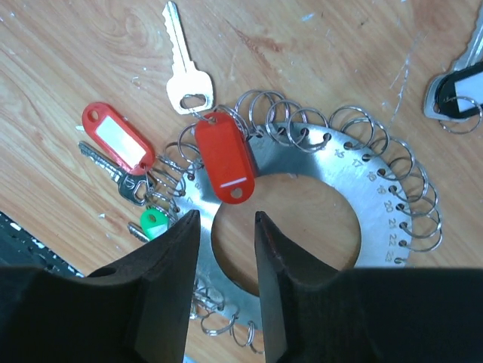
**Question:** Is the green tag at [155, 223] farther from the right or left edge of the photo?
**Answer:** right

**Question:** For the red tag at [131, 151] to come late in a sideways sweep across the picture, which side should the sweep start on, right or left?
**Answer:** right

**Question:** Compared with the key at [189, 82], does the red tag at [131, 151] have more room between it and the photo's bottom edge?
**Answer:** no

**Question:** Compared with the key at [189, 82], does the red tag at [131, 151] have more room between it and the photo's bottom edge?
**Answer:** no

